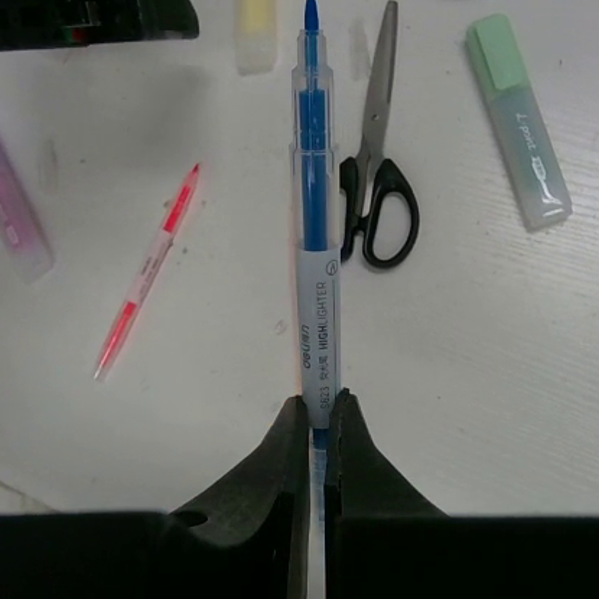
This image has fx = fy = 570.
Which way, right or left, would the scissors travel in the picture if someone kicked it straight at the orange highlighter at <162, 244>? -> left
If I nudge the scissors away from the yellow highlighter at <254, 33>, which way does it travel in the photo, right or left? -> right
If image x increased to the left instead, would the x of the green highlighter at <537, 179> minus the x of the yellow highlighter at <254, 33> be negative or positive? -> negative
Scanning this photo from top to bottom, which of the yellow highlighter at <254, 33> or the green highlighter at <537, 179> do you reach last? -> the green highlighter
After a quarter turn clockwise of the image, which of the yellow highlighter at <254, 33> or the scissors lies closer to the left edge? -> the scissors
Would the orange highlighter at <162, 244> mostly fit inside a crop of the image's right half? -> no
